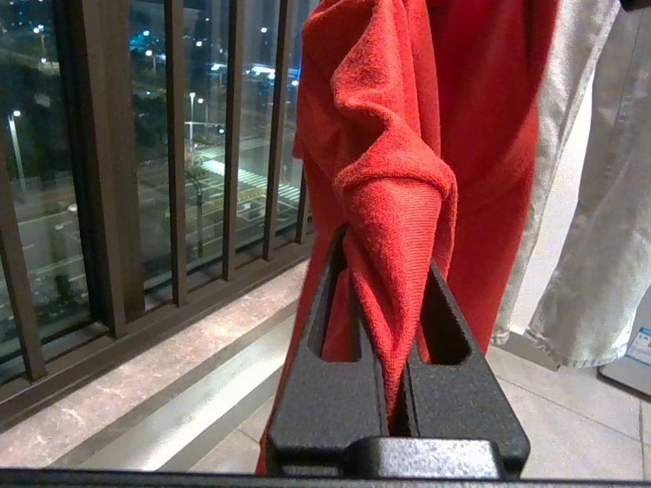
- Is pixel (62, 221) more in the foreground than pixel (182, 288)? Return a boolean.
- True
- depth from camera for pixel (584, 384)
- 1225 mm
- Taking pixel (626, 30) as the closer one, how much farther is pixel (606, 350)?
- 107 mm
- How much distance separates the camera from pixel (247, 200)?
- 962 mm
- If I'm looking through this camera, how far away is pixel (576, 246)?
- 639 mm
